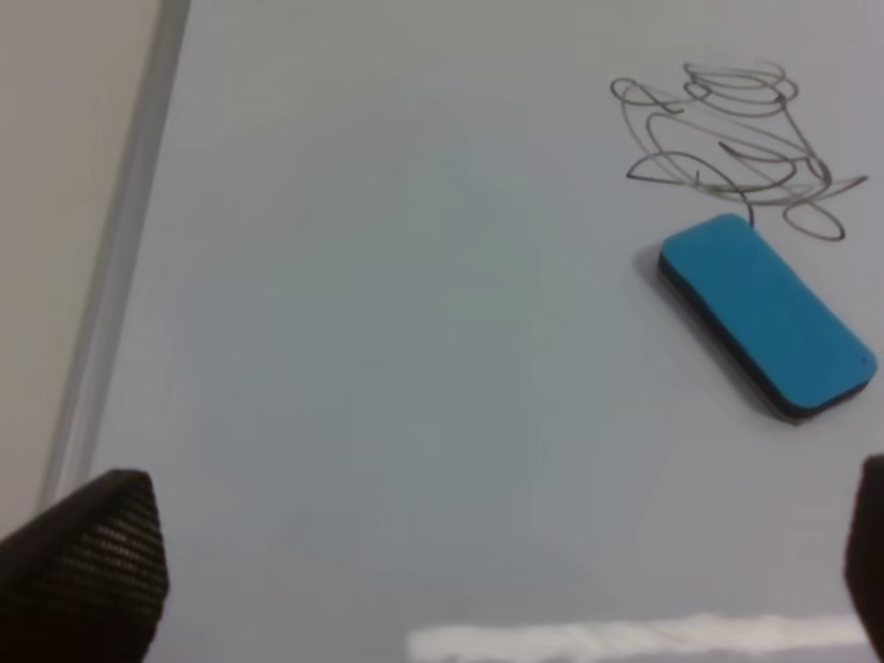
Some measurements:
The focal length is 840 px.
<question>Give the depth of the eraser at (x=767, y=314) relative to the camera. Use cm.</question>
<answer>38.3 centimetres</answer>
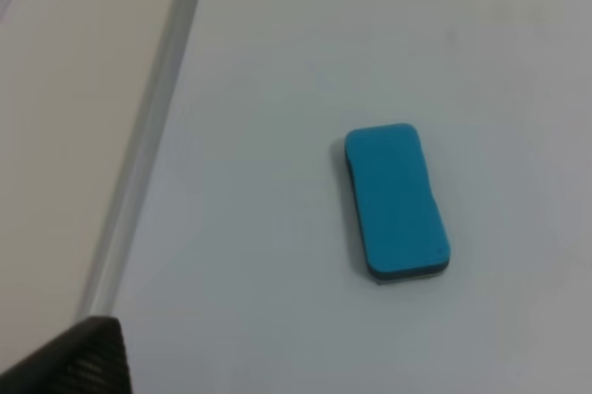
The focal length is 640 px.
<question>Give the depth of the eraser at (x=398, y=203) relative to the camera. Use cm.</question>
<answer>37.3 centimetres</answer>
